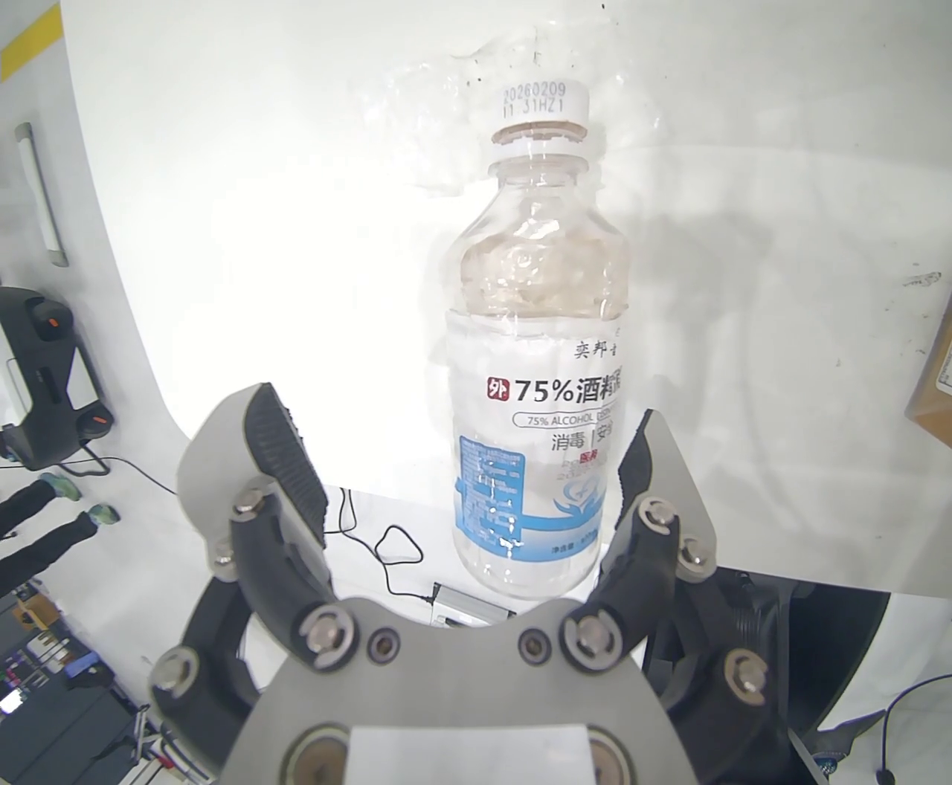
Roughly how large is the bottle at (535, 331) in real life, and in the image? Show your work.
Actual size ≈ 16.0 cm
Endpoints: (524, 598), (547, 79)
Size in the image = √((547 − 524)² + (598 − 79)²) = 520 px
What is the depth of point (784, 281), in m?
0.125
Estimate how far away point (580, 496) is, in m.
0.116
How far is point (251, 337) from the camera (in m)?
0.218
